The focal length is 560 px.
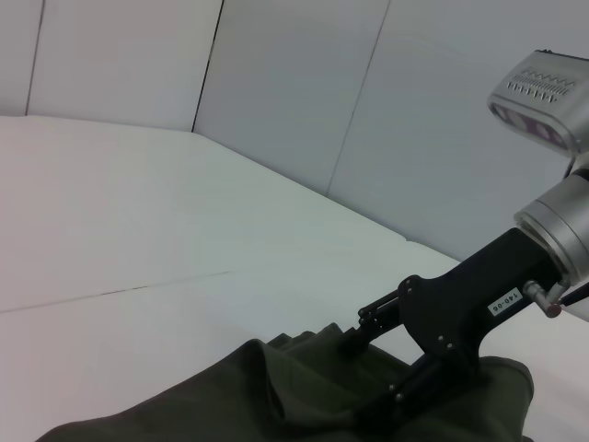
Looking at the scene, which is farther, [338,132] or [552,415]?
[338,132]

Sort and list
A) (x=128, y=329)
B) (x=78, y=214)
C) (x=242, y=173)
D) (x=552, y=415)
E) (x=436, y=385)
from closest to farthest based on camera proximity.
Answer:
(x=436, y=385) → (x=128, y=329) → (x=552, y=415) → (x=78, y=214) → (x=242, y=173)

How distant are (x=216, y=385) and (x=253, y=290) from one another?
0.20 m

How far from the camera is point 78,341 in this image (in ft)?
1.37

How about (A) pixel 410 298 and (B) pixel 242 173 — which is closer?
(A) pixel 410 298

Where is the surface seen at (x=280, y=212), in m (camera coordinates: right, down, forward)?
(-0.013, -0.020, 0.898)

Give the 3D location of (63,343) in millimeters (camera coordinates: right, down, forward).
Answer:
(-162, 86, 408)

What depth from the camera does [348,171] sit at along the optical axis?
106.5 centimetres

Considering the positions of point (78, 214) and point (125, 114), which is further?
point (125, 114)

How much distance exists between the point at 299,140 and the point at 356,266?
435 millimetres

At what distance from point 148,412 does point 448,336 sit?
199 millimetres

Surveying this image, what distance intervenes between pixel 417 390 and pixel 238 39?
0.98m

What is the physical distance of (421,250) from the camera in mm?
942

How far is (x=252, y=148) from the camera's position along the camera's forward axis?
1.20 meters

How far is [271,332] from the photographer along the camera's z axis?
51.3 cm

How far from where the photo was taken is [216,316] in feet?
1.68

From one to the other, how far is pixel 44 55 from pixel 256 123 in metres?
0.42

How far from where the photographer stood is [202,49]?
1.22 m

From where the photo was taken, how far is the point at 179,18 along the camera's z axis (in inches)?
44.91

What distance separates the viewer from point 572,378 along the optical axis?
24.50 inches

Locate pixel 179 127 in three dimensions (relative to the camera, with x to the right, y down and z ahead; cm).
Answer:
(-24.3, -21.8, 125.8)

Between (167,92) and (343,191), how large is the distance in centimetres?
43.8

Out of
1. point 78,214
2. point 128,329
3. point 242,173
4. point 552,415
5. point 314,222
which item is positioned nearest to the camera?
point 128,329
